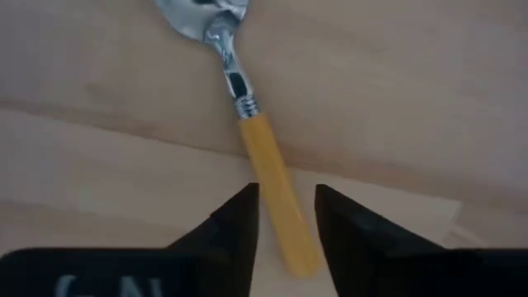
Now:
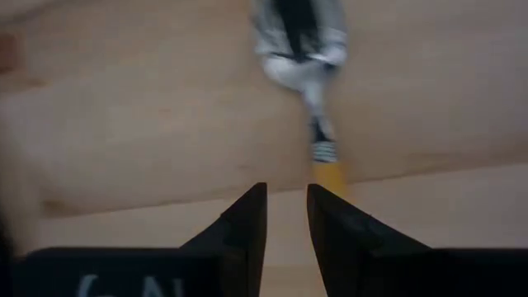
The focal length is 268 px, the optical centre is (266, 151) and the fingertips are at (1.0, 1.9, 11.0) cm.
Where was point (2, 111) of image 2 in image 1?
out of view
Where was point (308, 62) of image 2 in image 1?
[208, 4]
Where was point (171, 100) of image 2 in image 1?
out of view
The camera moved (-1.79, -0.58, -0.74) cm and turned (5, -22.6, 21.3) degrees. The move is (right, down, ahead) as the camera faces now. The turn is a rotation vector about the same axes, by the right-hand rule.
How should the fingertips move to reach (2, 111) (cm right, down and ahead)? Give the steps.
In image 1: out of view, so can't triangulate
Depth ≈ 17.0 cm
Right of the camera ≈ -17.0 cm
Down from the camera ≈ -2.5 cm
From the fingertips = (right, down, depth) - fingertips = (-17.0, -2.5, 17.0) - (1.0, 1.9, 11.0) = (-18.0, -4.4, 6.0) cm
Would closing now pinch that exact spot? no
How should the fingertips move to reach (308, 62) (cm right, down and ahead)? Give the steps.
In image 1: (208, 4)
Lens distortion: small
Corrected for the turn = (208, 4) rotated by (-5, 22.6, -21.3) degrees = (271, 48)
Parallax in x = 271 - 308 = -37 px
Pixels from centre = 271 - 266 = 5 px
Depth = (focal length × move right - pixels from centre × move ahead) / parallax = (268 × (-1.79) - 5 × (-0.74)) / (-37) = (-479.72 - (-3.7)) / (-37) = -476.02 / (-37) = 12.9 cm
Right of the camera = (x - centre x) × depth / focal length = (308 - 266) × 12.9 / 268 = 2.0 cm
Down from the camera = (y - centre y) × depth / focal length = (62 - 151) × 12.9 / 268 = -4.3 cm
From the fingertips = (right, down, depth) - fingertips = (2.0, -4.3, 12.9) - (1.0, 1.9, 11.0) = (1.0, -6.2, 1.9) cm
Would closing now pinch that exact spot? no
